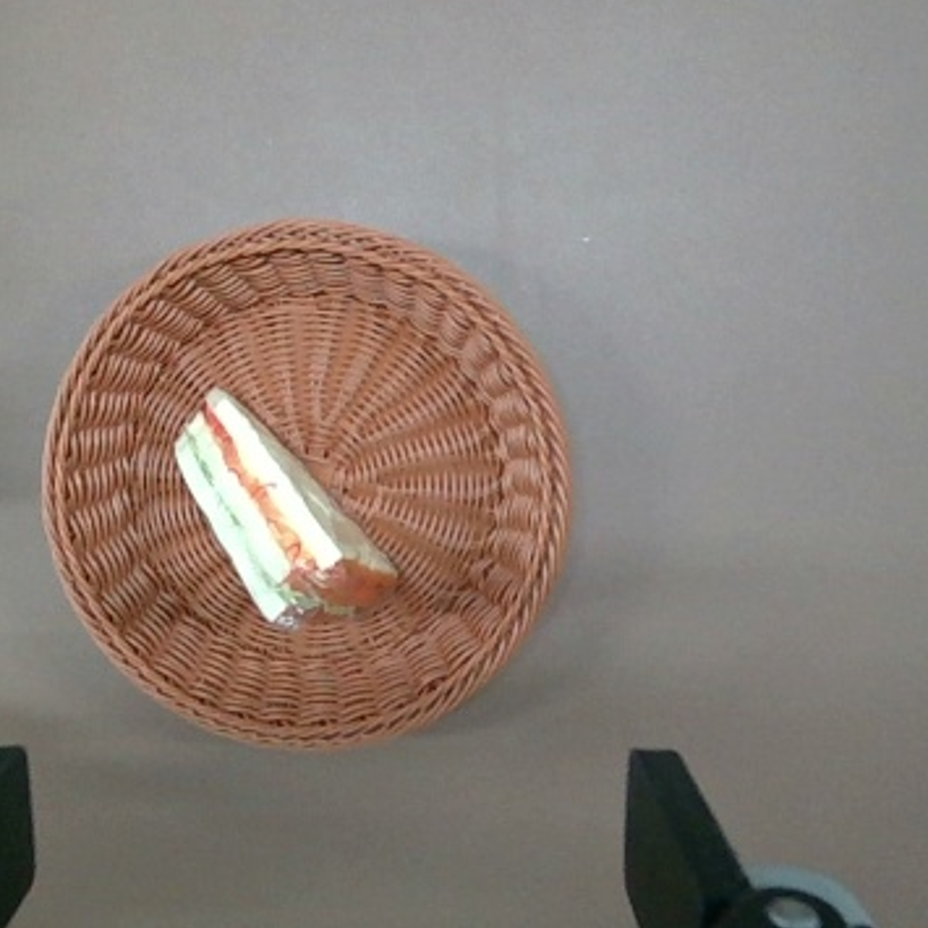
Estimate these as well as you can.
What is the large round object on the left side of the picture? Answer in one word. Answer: Basket
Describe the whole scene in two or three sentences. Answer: A wedge-shaped sandwich in clear wrapping lies in a round, reddish-brown wicker basket on a plain grey surface. The dark fingers of a gripper are visible at the bottom left and bottom right of the view. The rest of the surface is mostly empty.
The wicker basket at [432, 322] — depth? (Unit: millimetres) Roughly is fine. Answer: around 578 mm
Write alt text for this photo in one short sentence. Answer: A wrapped sandwich in a round wicker basket, seen from above between two dark gripper fingers.
Looking at the picture, what's the actual width of the wicker basket at [432, 322]? (Unit: millimetres) Roughly is fine. Answer: around 292 mm
